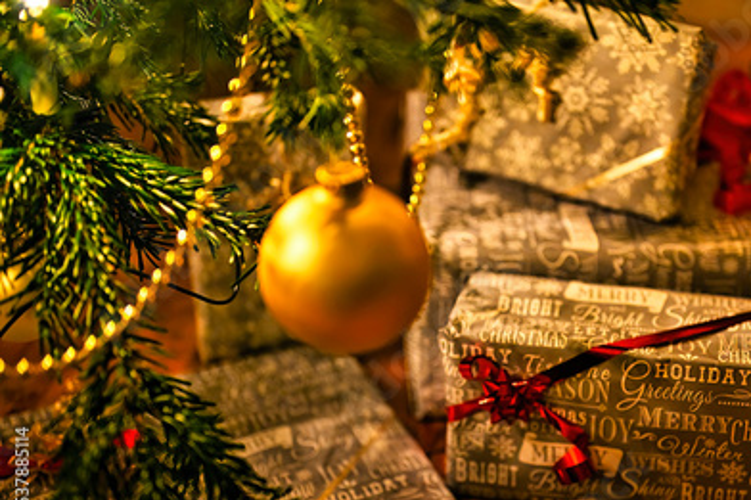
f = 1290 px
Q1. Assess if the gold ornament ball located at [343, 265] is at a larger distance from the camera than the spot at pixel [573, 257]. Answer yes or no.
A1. no

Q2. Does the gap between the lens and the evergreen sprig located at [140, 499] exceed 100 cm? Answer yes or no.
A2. no

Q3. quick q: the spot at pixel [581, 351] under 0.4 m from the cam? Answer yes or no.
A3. no

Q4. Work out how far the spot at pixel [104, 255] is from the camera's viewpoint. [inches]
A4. 19 in

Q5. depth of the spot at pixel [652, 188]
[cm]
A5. 69 cm

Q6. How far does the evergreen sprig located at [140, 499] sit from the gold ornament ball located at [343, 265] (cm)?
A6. 12 cm

